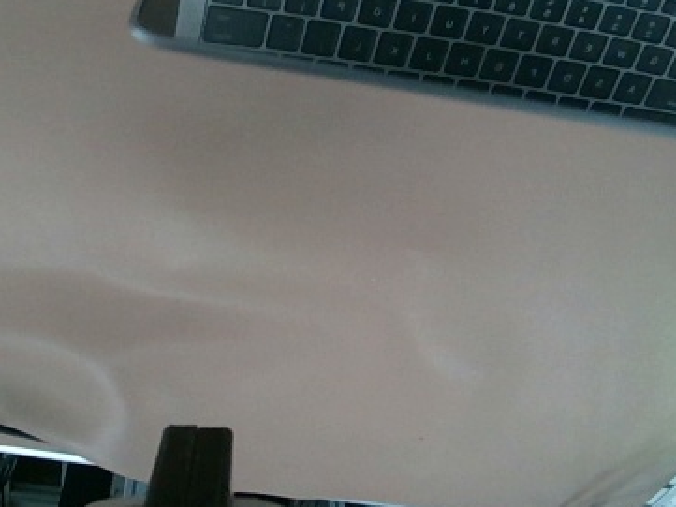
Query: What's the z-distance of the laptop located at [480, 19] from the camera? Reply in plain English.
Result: In camera coordinates, the laptop located at [480, 19] has a depth of 0.362m.
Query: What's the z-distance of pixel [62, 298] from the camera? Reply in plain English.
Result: In camera coordinates, pixel [62, 298] has a depth of 0.507m.
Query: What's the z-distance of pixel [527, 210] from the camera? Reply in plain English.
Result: In camera coordinates, pixel [527, 210] has a depth of 0.480m.
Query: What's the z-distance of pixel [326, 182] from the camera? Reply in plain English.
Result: In camera coordinates, pixel [326, 182] has a depth of 0.452m.
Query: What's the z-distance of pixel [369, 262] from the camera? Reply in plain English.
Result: In camera coordinates, pixel [369, 262] has a depth of 0.503m.
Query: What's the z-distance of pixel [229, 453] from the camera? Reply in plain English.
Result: In camera coordinates, pixel [229, 453] has a depth of 0.150m.
